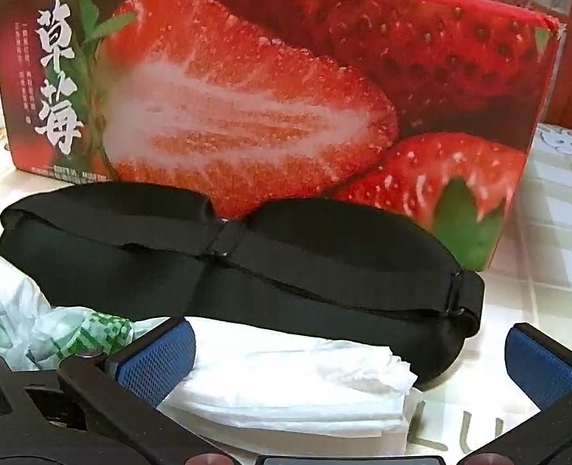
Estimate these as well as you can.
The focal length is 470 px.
pixel <306, 362> camera distance (mm): 132
measured depth of pixel <439, 143> (mm): 198
pixel <234, 319> z-depth (mm): 194
